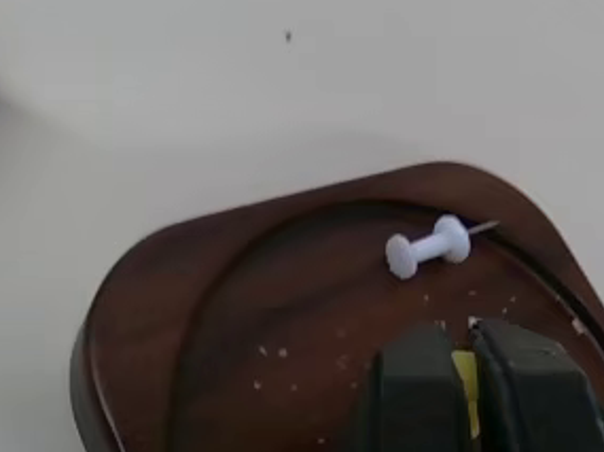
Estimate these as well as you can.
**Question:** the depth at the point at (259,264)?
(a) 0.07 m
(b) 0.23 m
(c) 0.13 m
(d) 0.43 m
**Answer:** c

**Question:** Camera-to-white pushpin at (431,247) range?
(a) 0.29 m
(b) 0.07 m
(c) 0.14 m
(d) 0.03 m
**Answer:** c

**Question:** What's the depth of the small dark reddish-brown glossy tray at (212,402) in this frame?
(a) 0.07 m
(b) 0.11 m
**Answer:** b

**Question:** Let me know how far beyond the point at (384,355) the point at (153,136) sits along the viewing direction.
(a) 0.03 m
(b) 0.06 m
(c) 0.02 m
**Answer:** b

